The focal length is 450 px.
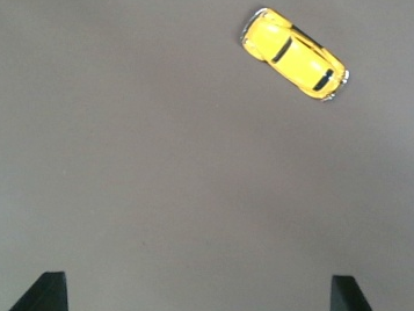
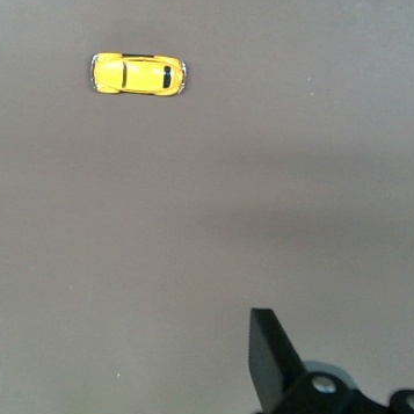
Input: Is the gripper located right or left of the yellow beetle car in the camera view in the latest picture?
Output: Right
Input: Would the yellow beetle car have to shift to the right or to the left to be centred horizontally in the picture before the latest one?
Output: Left
